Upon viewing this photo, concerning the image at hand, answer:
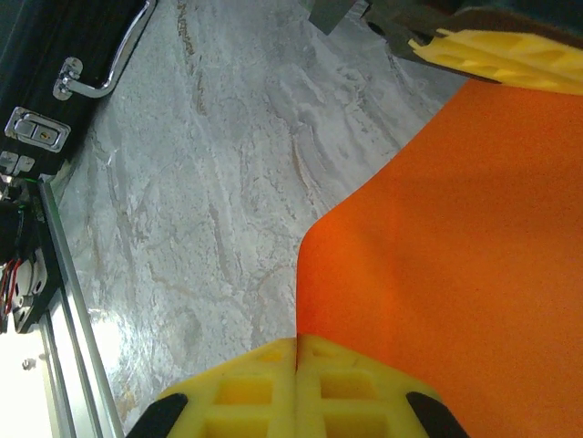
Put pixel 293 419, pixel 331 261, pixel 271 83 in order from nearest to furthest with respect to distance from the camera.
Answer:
pixel 293 419
pixel 331 261
pixel 271 83

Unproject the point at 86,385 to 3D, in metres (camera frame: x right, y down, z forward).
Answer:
(-0.139, 0.111, 0.236)

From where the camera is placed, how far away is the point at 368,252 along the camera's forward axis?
5.11 inches

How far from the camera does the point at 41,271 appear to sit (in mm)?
296

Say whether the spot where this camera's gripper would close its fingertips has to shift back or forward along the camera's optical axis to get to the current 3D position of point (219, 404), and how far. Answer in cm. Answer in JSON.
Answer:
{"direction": "back", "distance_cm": 3.1}

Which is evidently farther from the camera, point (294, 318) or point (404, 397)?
point (294, 318)

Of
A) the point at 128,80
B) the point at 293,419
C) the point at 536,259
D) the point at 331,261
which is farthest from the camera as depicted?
the point at 128,80

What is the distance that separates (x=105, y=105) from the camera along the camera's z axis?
309 mm

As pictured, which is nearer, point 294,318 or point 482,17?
point 482,17

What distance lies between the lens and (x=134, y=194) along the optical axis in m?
0.246

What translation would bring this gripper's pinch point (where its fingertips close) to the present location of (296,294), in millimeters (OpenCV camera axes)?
(0, -5, 51)

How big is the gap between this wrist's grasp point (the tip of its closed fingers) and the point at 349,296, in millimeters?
44

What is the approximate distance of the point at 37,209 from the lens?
0.334 meters

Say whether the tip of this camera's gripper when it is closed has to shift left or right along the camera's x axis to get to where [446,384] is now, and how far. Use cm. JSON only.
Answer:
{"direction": "right", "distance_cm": 4.6}

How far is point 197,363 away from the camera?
17.5cm

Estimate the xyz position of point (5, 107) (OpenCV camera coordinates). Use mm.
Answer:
(-220, -86, 270)

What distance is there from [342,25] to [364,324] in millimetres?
131

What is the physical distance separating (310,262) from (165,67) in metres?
0.197

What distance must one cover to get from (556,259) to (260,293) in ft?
0.359

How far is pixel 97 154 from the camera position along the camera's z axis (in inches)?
11.69

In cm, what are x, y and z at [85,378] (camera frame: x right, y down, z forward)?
(-14.1, 10.8, 23.9)

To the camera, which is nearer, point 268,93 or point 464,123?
point 464,123

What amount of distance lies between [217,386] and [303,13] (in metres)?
0.176

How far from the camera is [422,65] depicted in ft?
0.437

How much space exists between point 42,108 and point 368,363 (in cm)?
32.2

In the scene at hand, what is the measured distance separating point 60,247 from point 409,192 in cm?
30.0

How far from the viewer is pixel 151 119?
0.829 feet
